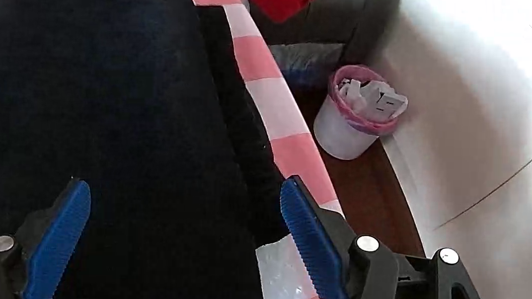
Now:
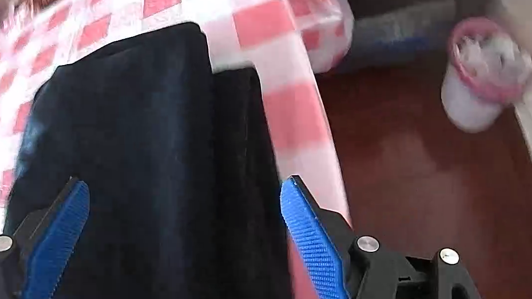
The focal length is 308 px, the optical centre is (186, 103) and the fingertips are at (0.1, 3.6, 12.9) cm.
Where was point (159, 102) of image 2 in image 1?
[143, 13]
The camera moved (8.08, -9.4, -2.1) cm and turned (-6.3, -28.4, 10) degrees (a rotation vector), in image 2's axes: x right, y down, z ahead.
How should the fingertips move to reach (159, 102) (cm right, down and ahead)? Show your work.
Match in image 1: (143, 13)
Lens distortion: small
Corrected for the turn = (143, 13) rotated by (6.3, 28.4, -10) degrees = (281, -35)
Parallax in y = -35 - 102 = -137 px
Pixels from centre = -35 - 103 = -138 px
Depth = (focal length × move down - pixels from centre × move ahead) / parallax = (308 × (-9.4) - (-138) × (-2.1)) / (-137) = (-2895.2 - 289.8) / (-137) = -3185 / (-137) = 23.2 cm
Right of the camera = (x - centre x) × depth / focal length = (159 - 186) × 23.2 / 308 = -2.0 cm
Down from the camera = (y - centre y) × depth / focal length = (102 - 103) × 23.2 / 308 = -0.1 cm
Offset = (right, down, depth) - fingertips = (-2.0, -0.1, 23.2) - (0.1, 3.6, 12.9) = (-2.1, -3.7, 10.3) cm
Between the fingers? no
